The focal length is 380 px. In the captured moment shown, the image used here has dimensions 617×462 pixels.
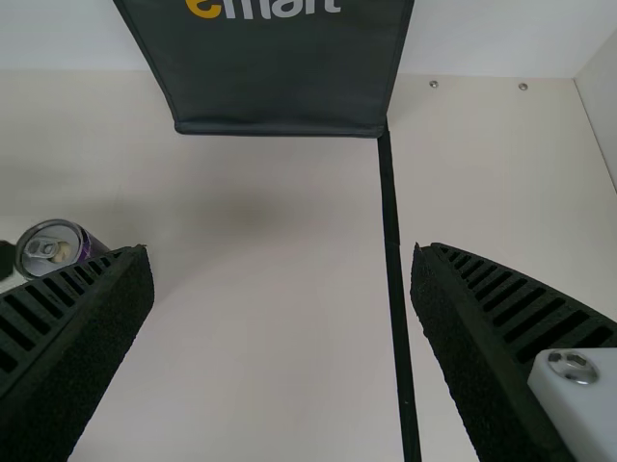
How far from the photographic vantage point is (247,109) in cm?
50.0

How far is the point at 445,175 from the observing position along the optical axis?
511 mm

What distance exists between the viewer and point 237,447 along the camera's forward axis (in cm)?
37.3

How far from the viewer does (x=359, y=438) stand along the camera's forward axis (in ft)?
1.239

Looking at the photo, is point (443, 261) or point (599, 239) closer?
point (443, 261)

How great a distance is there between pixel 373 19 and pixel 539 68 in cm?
34.8

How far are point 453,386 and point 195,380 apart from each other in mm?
370

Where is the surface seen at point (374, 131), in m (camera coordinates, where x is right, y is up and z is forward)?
(0.091, 0.139, 0.530)

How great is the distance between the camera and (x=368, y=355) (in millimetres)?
412

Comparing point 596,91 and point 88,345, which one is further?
point 596,91

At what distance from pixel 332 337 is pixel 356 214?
158 mm

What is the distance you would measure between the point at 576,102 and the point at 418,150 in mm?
268

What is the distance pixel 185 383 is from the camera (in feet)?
1.304

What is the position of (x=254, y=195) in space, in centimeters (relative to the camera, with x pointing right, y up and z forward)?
(-7.2, 4.5, 49.5)

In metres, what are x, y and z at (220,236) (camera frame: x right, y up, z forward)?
(-0.110, -0.007, 0.470)

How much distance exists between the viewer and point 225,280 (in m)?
0.446

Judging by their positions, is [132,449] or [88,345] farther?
[132,449]

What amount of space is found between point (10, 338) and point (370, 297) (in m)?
0.392

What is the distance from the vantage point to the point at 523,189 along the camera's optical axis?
503mm

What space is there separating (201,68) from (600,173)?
1.779 ft

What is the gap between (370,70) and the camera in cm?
44.3

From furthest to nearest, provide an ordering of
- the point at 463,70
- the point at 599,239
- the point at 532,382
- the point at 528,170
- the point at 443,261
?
the point at 463,70
the point at 528,170
the point at 599,239
the point at 443,261
the point at 532,382

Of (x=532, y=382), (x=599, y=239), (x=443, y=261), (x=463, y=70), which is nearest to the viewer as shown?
(x=532, y=382)
